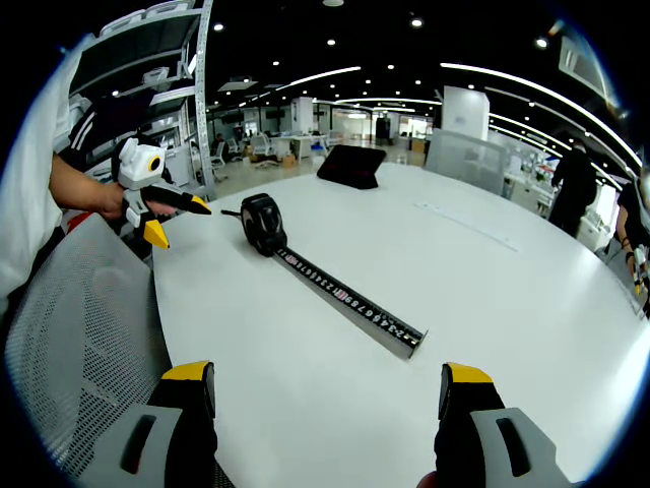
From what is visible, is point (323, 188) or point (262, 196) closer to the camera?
point (262, 196)

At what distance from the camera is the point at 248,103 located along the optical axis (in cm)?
443.0

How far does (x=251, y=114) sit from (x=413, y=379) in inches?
250.64

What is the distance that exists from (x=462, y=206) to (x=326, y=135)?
5231 mm

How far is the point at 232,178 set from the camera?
3622 mm

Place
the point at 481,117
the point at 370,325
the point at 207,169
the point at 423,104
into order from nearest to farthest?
the point at 370,325 → the point at 207,169 → the point at 481,117 → the point at 423,104

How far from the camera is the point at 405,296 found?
9.65 inches

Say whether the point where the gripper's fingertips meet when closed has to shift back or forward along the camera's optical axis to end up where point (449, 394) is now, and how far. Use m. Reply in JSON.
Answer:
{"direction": "back", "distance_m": 0.052}

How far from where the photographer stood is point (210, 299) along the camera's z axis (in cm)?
24.1

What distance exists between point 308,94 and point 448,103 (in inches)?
143.86

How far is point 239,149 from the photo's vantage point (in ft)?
15.331

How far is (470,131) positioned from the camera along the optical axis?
3441 millimetres

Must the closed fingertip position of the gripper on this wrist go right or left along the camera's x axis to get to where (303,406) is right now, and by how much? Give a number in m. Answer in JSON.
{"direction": "left", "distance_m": 0.024}

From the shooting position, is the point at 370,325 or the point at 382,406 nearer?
the point at 382,406

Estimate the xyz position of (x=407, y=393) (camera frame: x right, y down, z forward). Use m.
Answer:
(0.068, 0.116, 0.149)

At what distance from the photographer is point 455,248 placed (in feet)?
1.087

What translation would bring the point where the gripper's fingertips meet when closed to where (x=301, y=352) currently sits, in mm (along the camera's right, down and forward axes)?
(-29, 26, 61)

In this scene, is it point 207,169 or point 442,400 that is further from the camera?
point 207,169

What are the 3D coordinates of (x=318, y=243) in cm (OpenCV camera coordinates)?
(-1.6, -2.4, 34.4)

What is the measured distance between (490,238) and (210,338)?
0.517 m

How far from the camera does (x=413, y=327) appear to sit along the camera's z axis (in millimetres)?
189

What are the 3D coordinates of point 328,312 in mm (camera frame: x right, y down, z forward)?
(0, 58, 228)

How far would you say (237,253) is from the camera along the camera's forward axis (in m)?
0.325

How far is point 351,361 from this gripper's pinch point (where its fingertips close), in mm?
64

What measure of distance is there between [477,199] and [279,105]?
599.6cm

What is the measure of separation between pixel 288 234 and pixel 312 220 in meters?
0.067

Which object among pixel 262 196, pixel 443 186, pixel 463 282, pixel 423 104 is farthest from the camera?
pixel 423 104
